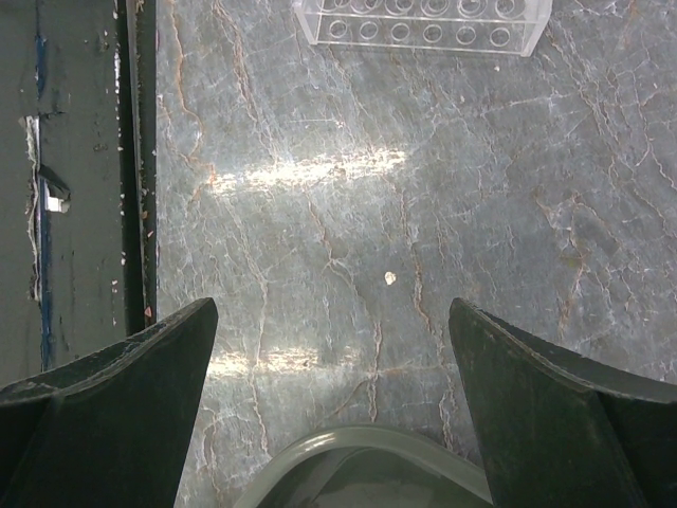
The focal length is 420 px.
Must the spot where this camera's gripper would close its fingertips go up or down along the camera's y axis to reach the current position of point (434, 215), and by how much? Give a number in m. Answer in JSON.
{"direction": "up", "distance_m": 0.043}

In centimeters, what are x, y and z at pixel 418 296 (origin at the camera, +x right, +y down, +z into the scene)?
(4.6, 2.4, 23.6)

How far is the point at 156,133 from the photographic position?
274 millimetres

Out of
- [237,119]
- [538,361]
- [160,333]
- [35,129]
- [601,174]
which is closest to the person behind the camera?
[538,361]

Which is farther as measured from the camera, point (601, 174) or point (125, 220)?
point (125, 220)

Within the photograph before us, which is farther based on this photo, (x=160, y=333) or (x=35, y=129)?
(x=35, y=129)

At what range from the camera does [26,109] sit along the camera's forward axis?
28.8cm

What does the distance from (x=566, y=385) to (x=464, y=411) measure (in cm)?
16.6

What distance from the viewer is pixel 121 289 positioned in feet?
0.884

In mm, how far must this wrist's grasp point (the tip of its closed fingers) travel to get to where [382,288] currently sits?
95

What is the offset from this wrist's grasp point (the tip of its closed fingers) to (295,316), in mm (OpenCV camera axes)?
(-23, 16, 99)

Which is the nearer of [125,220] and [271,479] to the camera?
[271,479]

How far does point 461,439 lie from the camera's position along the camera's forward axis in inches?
8.89

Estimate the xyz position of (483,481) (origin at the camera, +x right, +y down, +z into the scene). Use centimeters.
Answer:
(5.9, 9.1, 16.5)

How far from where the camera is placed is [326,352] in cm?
24.3

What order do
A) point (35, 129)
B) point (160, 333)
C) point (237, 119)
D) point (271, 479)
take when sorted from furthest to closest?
point (35, 129), point (237, 119), point (271, 479), point (160, 333)

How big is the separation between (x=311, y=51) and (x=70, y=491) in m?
0.254

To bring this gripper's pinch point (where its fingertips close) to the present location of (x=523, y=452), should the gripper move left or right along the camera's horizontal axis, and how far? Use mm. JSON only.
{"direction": "right", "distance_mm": 44}

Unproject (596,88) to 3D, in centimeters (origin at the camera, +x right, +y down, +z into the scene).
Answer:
(14.4, -9.2, 22.7)

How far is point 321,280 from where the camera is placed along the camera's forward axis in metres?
0.246

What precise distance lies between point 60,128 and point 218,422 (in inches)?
8.91

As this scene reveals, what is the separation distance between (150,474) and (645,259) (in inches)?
9.63

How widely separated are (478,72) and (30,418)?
25.5 centimetres

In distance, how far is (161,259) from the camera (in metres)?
0.267

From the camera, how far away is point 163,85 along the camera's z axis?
0.275 meters

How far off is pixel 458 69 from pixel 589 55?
7.1 cm

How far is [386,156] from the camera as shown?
245mm
